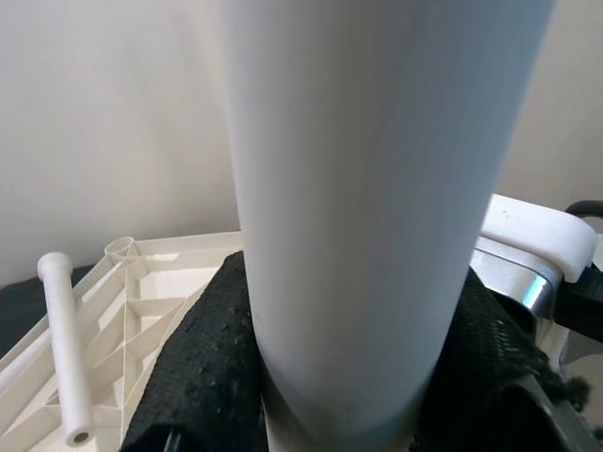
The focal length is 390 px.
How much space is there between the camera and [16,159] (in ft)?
2.067

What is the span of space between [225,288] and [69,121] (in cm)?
69.2

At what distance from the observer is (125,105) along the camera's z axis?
638 millimetres

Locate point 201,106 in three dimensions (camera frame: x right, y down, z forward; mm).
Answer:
(-176, -204, 668)

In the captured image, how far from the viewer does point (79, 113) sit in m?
0.626

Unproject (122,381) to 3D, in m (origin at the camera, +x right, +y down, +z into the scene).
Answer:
(-0.200, 0.177, 0.424)

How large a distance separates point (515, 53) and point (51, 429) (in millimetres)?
510

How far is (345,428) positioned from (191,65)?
67.8 cm

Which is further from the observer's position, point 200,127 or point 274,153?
point 200,127

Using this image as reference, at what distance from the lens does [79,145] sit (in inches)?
25.40

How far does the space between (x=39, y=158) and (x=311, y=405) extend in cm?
74.0

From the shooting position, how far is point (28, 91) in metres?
0.597

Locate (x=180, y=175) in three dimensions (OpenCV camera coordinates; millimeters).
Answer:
(-225, -88, 707)

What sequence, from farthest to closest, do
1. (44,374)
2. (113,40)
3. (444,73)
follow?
(113,40)
(44,374)
(444,73)

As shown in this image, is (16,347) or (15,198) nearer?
(16,347)

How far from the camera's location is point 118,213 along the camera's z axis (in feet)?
2.316

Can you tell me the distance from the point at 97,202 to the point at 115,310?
240 millimetres

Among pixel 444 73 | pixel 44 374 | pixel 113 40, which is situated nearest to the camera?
pixel 444 73

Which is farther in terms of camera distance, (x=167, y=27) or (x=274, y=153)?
(x=167, y=27)

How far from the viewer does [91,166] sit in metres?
0.663

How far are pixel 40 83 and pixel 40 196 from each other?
0.622 ft

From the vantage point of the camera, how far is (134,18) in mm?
593

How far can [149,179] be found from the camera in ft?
2.282
